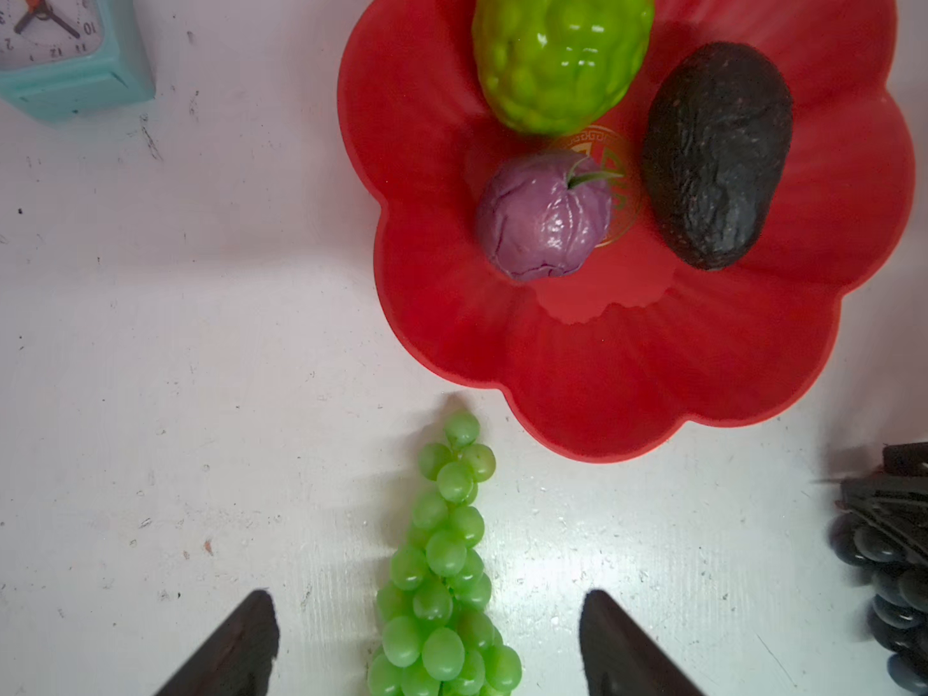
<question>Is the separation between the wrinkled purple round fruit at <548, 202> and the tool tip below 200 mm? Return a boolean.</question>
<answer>true</answer>
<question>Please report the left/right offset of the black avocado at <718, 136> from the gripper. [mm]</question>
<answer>126 to the right</answer>
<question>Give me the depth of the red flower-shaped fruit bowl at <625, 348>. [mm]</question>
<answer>226</answer>
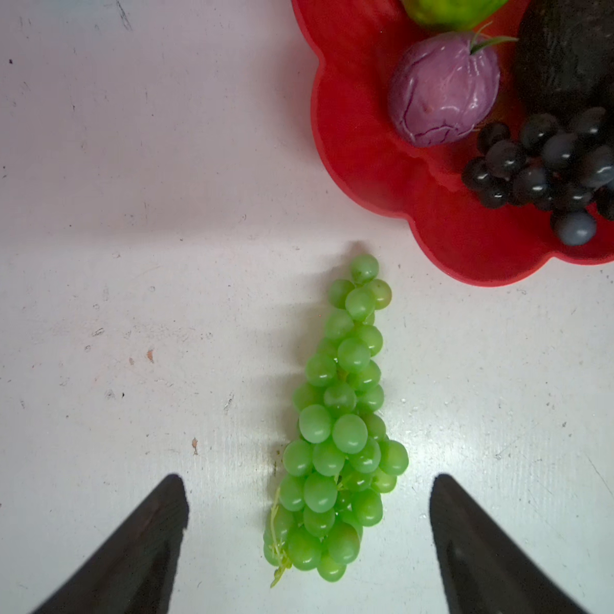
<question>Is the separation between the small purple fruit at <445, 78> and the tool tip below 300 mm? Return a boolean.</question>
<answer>true</answer>
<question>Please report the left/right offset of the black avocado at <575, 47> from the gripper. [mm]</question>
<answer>150 to the right</answer>
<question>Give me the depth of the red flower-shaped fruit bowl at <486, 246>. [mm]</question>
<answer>206</answer>
